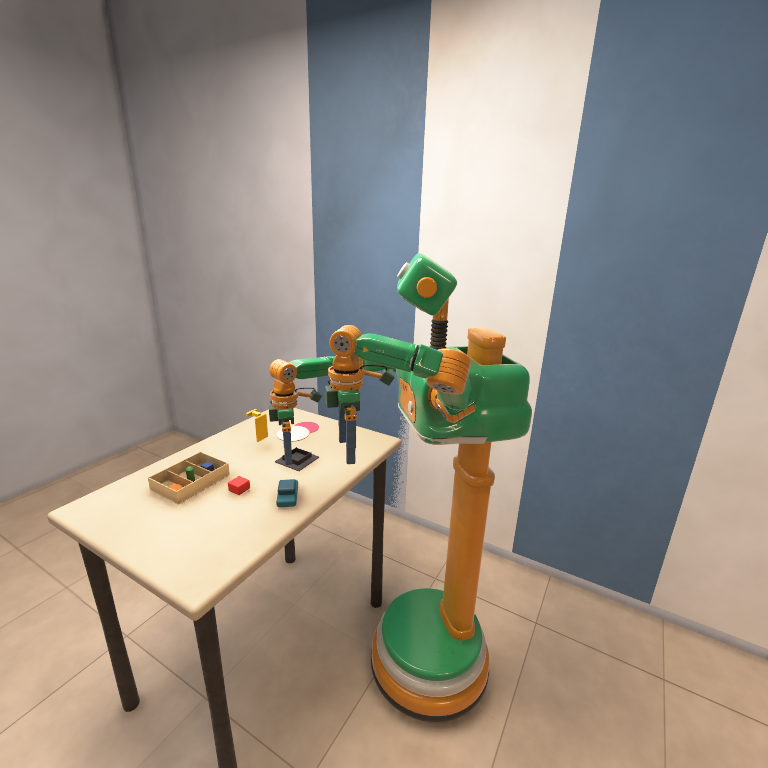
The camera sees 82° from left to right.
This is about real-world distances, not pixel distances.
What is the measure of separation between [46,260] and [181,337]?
81.3cm

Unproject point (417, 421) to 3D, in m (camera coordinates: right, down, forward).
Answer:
(0.087, 0.097, 1.138)

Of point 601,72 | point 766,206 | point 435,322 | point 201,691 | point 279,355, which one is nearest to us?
point 435,322

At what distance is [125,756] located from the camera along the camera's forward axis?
1320 mm

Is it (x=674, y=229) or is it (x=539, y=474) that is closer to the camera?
(x=674, y=229)

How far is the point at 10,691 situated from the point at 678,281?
2.647 m

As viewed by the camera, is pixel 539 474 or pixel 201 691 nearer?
pixel 201 691

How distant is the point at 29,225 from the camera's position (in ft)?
7.579

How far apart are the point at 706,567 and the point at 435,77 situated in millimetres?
2142

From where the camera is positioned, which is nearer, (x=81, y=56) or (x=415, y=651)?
(x=415, y=651)

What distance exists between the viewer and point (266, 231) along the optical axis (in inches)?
90.59

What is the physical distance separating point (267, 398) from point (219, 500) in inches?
58.42

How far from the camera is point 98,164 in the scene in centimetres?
253.1

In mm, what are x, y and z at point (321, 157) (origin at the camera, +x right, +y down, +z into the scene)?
(-287, -1039, 2010)

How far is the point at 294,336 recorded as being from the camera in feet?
7.931

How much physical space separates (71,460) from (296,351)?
1.624 m

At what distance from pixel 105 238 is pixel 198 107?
0.975 m

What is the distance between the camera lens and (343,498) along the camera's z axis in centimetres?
256.3

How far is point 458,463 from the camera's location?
1.352 meters

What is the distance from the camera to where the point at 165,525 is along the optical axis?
1131 mm

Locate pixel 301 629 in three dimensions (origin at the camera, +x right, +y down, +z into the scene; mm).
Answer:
(-328, 976, 1742)

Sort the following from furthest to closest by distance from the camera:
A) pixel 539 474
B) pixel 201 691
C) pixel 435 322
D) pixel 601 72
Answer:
pixel 539 474 → pixel 201 691 → pixel 601 72 → pixel 435 322

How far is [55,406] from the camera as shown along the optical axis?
8.497 feet
